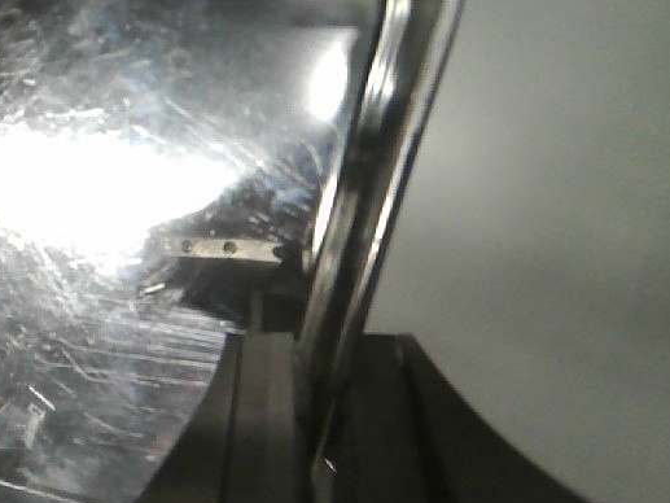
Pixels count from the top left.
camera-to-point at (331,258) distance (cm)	14.5
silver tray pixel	(97,176)
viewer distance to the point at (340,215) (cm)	14.5
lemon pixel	no lemon visible
